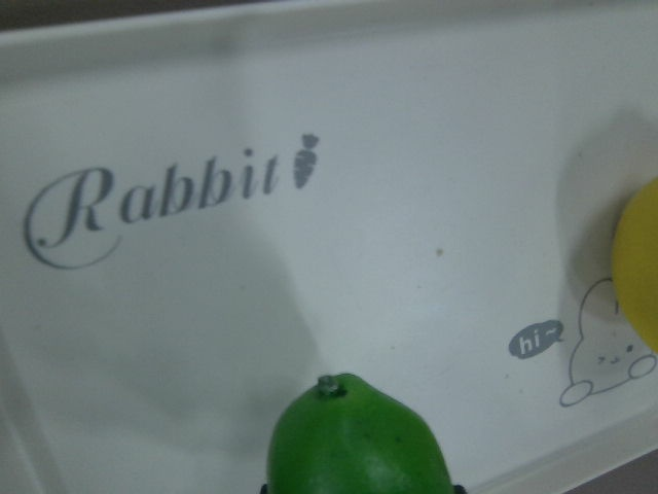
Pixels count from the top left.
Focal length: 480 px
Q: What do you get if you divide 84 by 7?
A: 84 divided by 7 is 12.
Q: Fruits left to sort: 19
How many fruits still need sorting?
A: There are 19 fruits left to sort.
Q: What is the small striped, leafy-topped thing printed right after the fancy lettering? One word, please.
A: Carrot
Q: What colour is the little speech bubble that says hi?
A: The speech bubble is grey.
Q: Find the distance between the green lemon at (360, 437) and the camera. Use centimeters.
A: 12.4 centimetres
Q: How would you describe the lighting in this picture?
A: Rather dim, with soft shadows
